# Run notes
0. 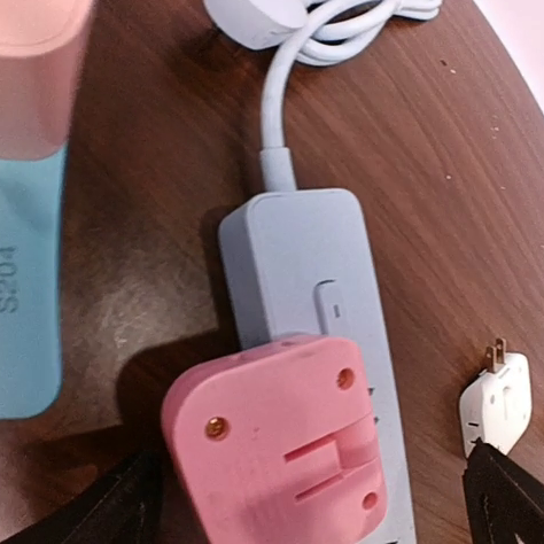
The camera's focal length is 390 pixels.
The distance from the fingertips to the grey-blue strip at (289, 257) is 6.1 cm.
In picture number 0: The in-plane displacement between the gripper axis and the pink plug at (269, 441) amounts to 1.1 cm to the left and 1.5 cm up.
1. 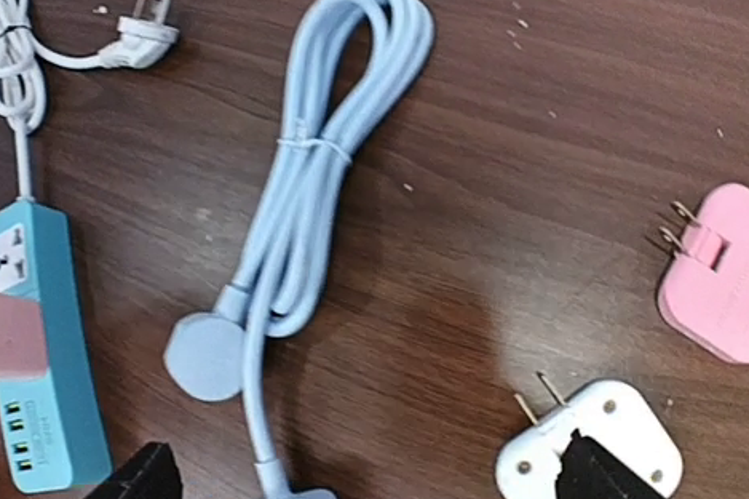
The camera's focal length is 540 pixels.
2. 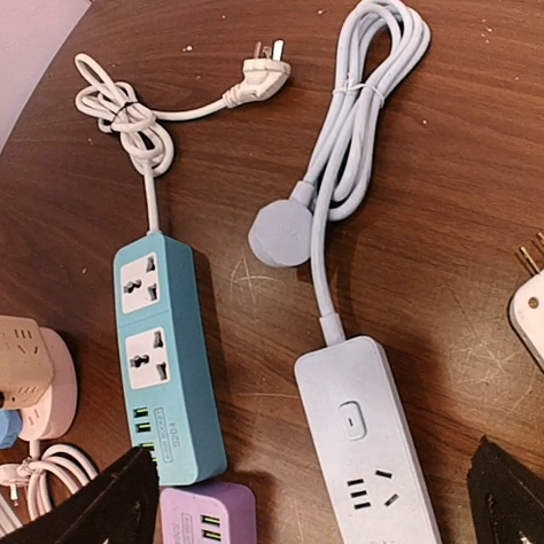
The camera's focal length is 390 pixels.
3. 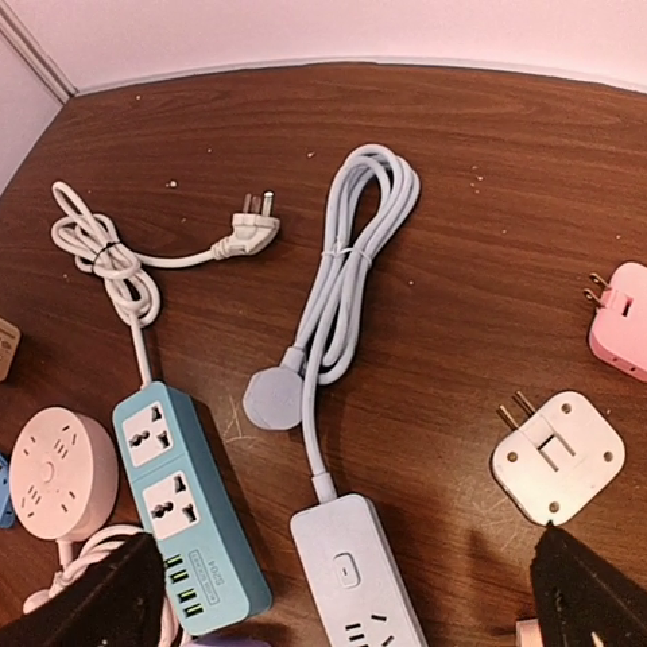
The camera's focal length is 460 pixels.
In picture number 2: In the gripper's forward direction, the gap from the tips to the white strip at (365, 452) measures 5.4 cm.
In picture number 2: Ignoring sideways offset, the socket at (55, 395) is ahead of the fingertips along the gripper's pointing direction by 12.5 cm.
